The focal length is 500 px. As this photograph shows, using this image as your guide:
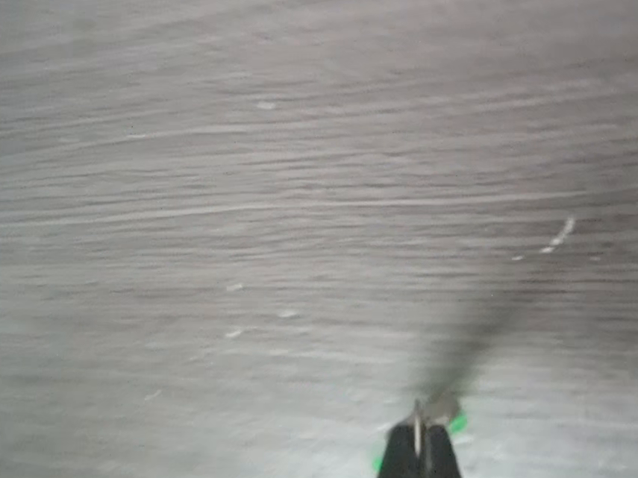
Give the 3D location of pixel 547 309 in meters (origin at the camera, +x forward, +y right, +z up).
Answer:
(0.128, 0.061, -0.018)

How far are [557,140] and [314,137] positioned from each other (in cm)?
7.4

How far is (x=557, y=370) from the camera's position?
0.128 meters

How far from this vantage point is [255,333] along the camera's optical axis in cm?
17.5

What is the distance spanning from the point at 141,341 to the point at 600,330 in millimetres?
152

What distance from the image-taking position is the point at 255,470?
0.582ft

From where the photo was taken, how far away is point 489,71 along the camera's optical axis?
0.430 feet

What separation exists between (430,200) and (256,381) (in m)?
0.079

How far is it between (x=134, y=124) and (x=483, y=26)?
0.425 feet

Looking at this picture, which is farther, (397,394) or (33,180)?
(33,180)

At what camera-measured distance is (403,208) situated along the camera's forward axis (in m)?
0.147

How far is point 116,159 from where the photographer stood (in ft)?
0.661

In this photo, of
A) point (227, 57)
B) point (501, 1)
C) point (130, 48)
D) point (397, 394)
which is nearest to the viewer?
point (501, 1)

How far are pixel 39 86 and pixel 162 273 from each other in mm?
91

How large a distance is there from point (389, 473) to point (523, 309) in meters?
0.065

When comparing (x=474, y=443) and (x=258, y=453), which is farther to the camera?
(x=258, y=453)

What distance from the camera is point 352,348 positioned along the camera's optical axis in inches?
6.21

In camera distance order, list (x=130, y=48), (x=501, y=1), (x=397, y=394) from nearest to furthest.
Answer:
(x=501, y=1) < (x=397, y=394) < (x=130, y=48)

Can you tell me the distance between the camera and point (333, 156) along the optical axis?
0.157 meters

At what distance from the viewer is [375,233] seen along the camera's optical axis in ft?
0.497

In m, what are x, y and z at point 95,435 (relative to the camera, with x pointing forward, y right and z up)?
(0.210, -0.075, -0.063)

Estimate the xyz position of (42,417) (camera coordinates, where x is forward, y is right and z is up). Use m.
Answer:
(0.224, -0.098, -0.059)

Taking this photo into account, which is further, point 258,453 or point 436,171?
point 258,453
